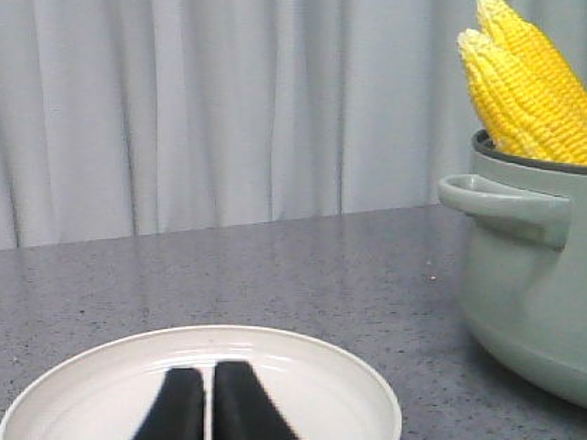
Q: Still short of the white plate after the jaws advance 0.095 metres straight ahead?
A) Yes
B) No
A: A) Yes
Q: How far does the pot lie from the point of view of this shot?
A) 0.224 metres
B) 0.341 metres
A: B) 0.341 metres
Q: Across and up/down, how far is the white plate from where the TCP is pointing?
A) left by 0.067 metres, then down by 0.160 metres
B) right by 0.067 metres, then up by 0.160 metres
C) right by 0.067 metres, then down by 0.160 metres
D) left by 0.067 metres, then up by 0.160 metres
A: A) left by 0.067 metres, then down by 0.160 metres
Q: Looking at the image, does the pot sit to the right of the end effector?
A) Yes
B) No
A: A) Yes
